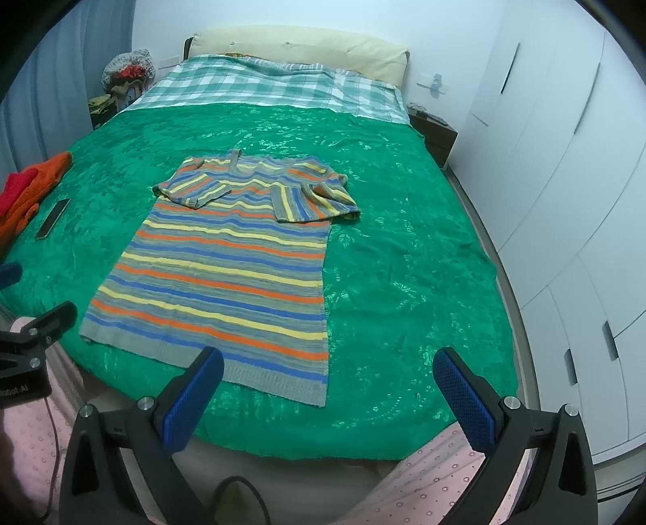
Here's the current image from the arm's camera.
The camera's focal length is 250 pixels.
- The green bedspread near (403, 258) and the striped knit dress near (226, 266): which is further from the camera? Return JSON.
- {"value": "green bedspread"}
- i need the depth for the surface at (274, 115)
Use meters. Return JSON.
- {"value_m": 0.869}
- Give me the range from the camera to the surface at (510, 218). Use meters. Return JSON.
- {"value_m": 1.107}
- how much farther is the surface at (198, 124) compared to the surface at (214, 323)
Use meters. Return JSON.
- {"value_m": 0.440}
- The surface at (483, 98) is how far from the camera (meters)? Return JSON.
- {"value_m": 1.281}
- What's the range from the camera to the surface at (412, 325) (meters)? Return JSON.
- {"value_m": 0.343}
